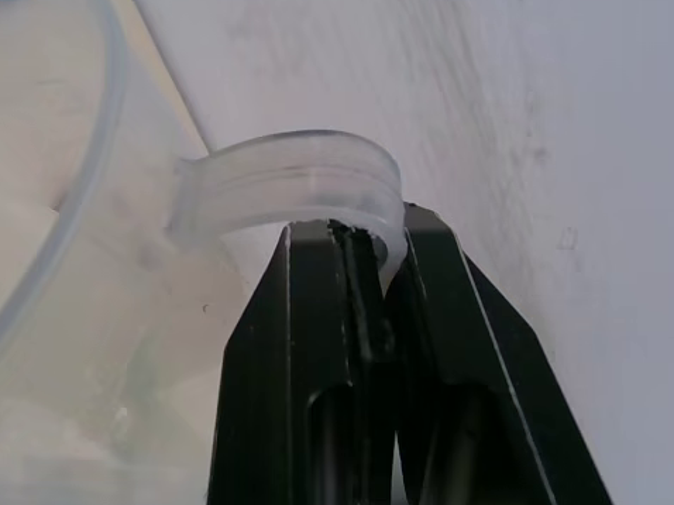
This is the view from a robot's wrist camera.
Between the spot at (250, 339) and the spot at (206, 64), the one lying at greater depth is the spot at (206, 64).
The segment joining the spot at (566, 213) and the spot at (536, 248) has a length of 5.2 cm.
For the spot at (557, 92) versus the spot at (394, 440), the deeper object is the spot at (557, 92).
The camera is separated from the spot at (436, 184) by 57.6 cm.
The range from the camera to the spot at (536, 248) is 58.8 cm.
